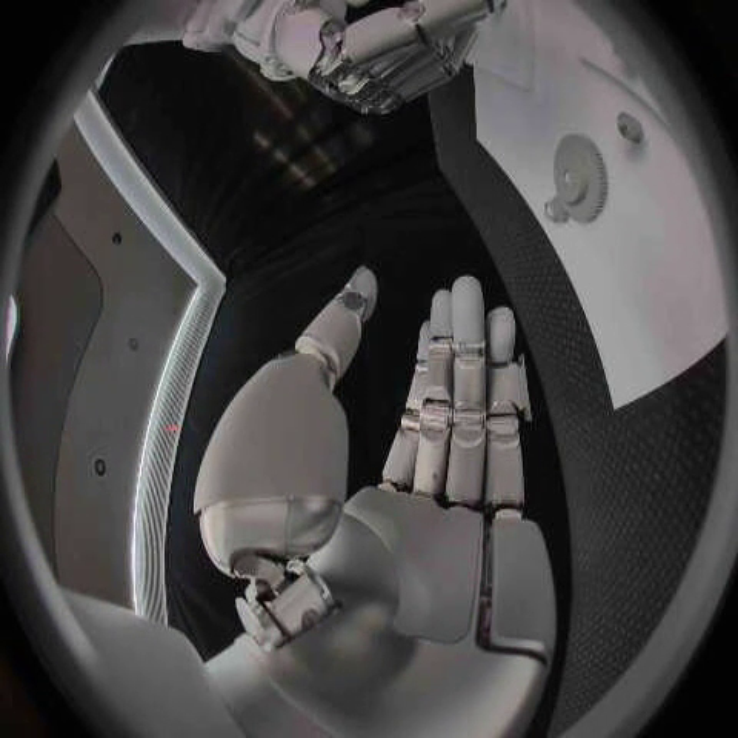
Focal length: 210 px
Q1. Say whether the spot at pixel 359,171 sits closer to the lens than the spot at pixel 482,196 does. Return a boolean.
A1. false

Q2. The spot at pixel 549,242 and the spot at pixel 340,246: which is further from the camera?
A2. That's the spot at pixel 340,246.

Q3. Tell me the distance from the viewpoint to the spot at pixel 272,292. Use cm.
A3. I'd estimate 115.6cm.

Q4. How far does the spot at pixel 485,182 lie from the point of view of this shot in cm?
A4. I'd estimate 30.9cm.

